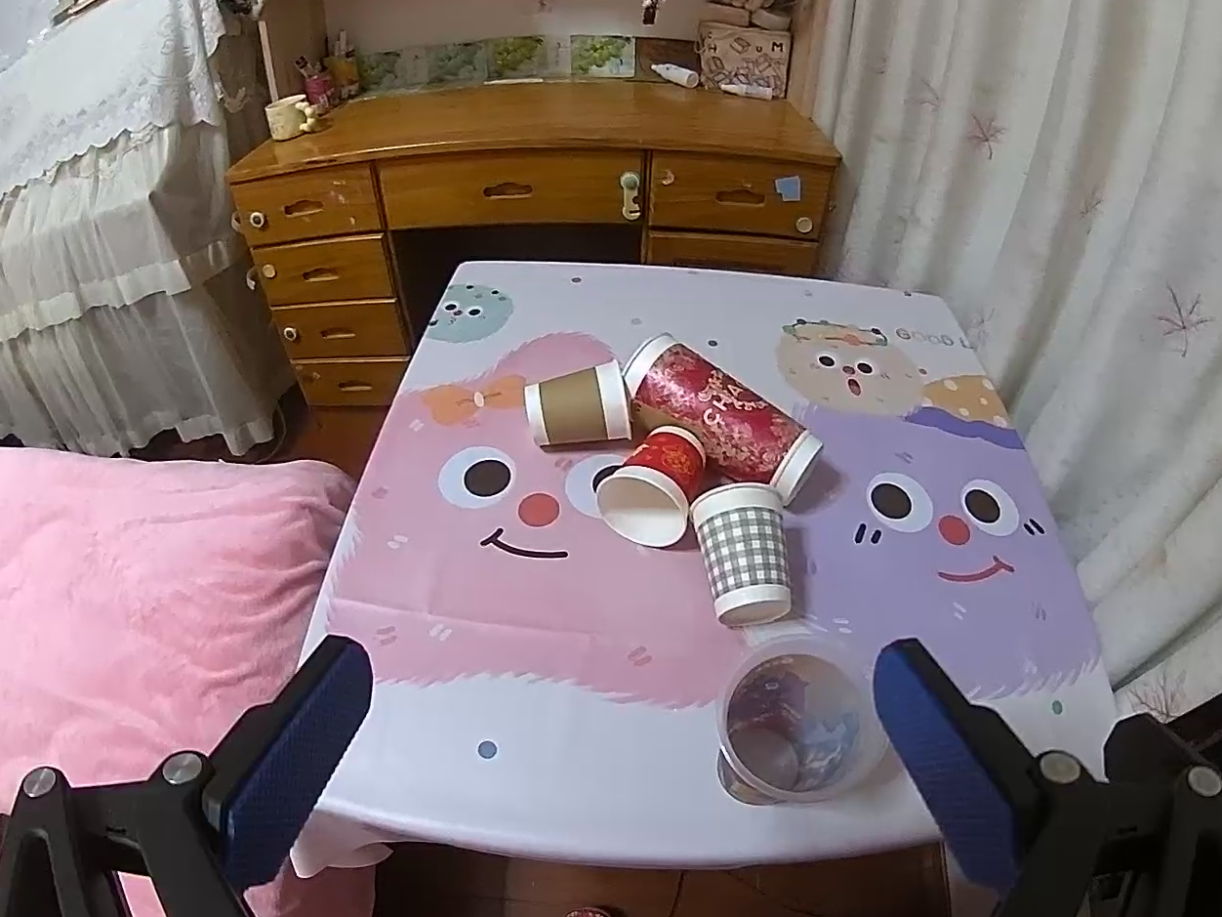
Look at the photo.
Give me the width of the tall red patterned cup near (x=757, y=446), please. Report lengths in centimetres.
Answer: About 6.1 centimetres
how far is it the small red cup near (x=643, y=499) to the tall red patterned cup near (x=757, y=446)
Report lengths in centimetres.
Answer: About 10.3 centimetres
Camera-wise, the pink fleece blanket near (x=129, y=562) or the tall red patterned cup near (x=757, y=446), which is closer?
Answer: The tall red patterned cup
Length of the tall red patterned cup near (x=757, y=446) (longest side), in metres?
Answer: About 0.178 metres
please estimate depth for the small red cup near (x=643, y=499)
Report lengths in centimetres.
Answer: About 45.6 centimetres
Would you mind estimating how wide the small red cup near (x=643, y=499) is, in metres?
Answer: About 0.066 metres
